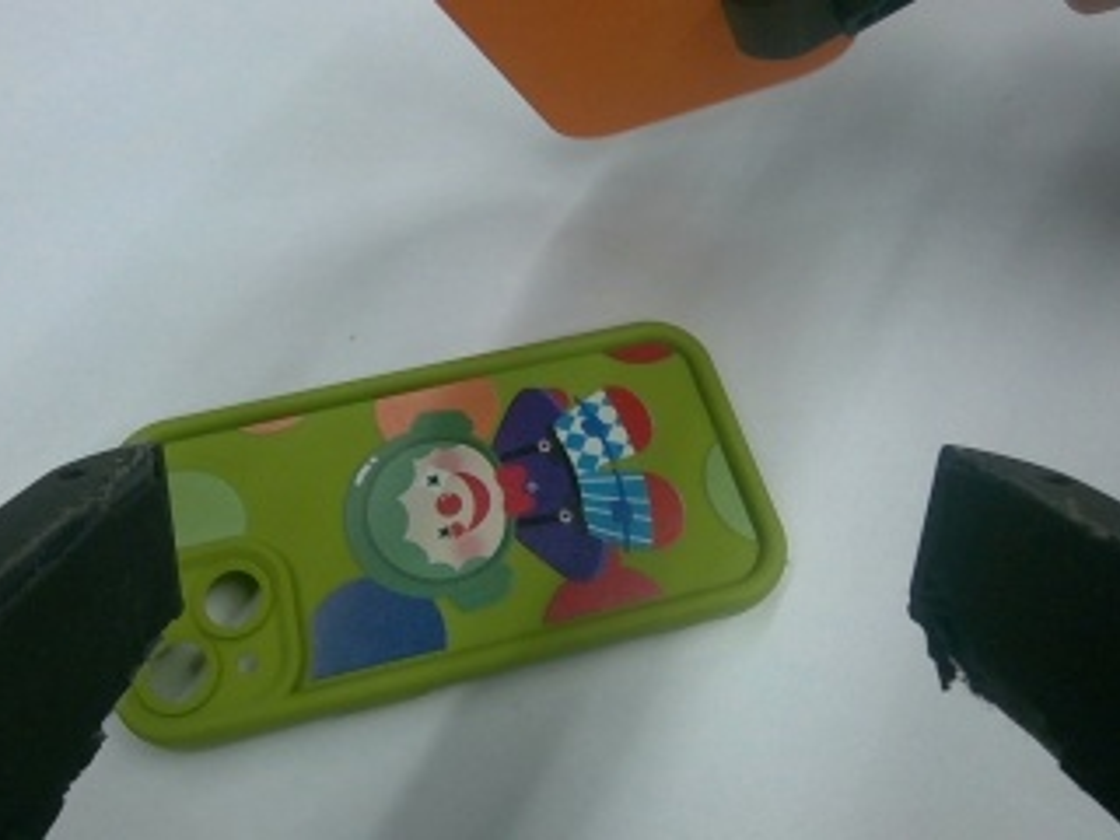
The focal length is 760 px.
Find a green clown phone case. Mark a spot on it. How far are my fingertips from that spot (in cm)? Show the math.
Where the fingertips would meet: pixel (545, 463), depth ≈ 11.2 cm
Green clown phone case: pixel (453, 519), depth ≈ 17.4 cm
Forward = object depth − fingertip depth = 17.4 − 11.2 = 6.2 cm
Right of the fingertips ≈ -1.5 cm
Down from the fingertips ≈ 1.7 cm
Distance = √(forward² + right² + down²) = √(6.2² + (-1.5)² + 1.7²) = 6.6 cm
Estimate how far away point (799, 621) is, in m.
0.17
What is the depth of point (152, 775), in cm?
16.1
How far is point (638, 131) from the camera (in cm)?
24.3
